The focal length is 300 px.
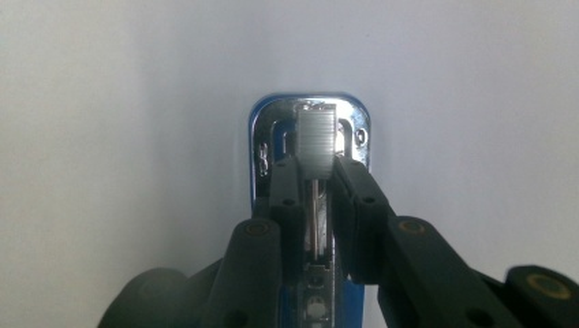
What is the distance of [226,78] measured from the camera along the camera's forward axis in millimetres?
145

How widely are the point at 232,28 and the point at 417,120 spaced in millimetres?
101

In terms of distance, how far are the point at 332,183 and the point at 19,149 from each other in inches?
6.16

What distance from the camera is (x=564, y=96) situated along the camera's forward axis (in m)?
0.15

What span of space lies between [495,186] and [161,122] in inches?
6.75

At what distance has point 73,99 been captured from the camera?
14.4cm

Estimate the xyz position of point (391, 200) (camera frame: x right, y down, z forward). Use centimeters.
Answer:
(5.2, 1.9, 15.1)

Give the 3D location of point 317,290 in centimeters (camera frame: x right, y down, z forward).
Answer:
(1.0, 4.3, 10.0)

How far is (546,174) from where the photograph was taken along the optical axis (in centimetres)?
15.1

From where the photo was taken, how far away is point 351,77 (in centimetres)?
14.5

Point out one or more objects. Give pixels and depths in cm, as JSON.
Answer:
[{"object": "metal staple channel", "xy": [317, 235], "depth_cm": 9.9}]

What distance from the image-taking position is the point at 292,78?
0.14 m

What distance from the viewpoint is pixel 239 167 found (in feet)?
0.49

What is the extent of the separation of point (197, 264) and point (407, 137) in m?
0.12

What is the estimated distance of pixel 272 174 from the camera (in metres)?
0.09
